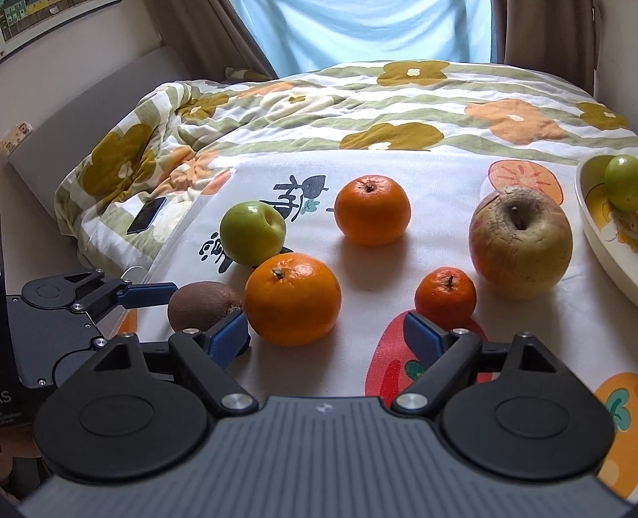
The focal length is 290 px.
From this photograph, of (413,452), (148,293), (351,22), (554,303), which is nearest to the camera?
(413,452)

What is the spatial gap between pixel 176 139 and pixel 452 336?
1041 mm

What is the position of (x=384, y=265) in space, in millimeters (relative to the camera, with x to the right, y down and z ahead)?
(46, 15, 218)

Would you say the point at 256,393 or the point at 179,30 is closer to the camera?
the point at 256,393

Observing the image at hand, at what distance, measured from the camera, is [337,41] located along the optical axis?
1.269 meters

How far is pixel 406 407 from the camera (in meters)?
0.056

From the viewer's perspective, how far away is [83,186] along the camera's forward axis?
692 millimetres

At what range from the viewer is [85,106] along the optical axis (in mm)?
823

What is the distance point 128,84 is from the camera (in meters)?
1.004

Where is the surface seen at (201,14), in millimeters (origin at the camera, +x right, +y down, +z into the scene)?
(-653, -1242, 1136)

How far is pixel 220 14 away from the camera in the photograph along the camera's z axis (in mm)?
1136

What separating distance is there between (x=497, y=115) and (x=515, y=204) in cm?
69.6

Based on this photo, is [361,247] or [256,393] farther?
[361,247]

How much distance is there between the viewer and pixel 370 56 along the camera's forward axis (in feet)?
4.233

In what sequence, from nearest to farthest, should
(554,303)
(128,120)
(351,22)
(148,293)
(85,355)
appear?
1. (85,355)
2. (554,303)
3. (148,293)
4. (128,120)
5. (351,22)

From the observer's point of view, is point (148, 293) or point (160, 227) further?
point (160, 227)

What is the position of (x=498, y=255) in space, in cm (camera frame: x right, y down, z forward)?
(9.9, 0.6, 14.7)

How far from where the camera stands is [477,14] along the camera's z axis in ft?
3.117

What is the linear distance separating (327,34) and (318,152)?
1.319 meters

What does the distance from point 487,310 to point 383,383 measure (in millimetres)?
83

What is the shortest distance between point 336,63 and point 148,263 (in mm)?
1347

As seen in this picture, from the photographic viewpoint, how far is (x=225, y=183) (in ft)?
1.145

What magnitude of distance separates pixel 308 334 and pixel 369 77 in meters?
1.097
